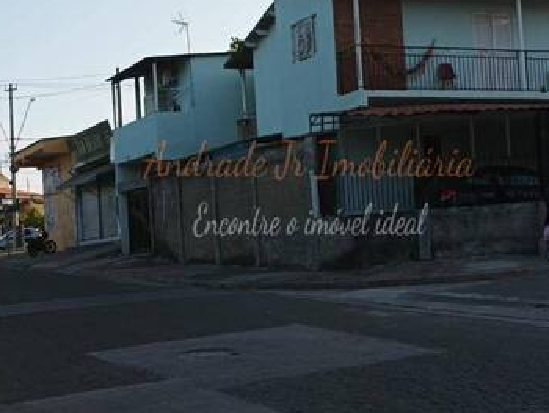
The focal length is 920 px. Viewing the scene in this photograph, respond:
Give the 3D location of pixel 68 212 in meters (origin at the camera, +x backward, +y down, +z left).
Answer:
(-46.15, 0.30, 10.19)

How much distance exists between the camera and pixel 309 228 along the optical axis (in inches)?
819

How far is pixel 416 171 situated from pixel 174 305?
8.24 metres

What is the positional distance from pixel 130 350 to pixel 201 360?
1224 mm

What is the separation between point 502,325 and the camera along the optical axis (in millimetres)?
11345

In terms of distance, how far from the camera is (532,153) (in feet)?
75.0

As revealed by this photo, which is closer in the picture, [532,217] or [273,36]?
[532,217]

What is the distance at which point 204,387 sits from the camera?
822cm

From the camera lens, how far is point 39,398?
817 cm

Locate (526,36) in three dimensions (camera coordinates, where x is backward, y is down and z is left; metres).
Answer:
(-25.39, -4.72, -7.00)

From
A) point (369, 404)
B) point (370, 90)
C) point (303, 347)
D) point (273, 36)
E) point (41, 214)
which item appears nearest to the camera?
point (369, 404)

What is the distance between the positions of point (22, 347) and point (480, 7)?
700 inches

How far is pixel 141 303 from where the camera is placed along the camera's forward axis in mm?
16146

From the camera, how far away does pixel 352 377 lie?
325 inches

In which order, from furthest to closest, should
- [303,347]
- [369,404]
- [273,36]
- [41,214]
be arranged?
[41,214] > [273,36] > [303,347] > [369,404]

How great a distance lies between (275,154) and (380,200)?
2.93m

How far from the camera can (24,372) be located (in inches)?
373

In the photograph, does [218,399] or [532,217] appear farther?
[532,217]

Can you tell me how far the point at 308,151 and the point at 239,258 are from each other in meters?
4.76

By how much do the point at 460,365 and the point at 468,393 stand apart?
4.00 feet

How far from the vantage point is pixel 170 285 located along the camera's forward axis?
2137 centimetres

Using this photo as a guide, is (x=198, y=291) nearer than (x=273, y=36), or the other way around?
(x=198, y=291)

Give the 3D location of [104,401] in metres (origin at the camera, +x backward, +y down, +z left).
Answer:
(-7.83, 1.63, 1.42)
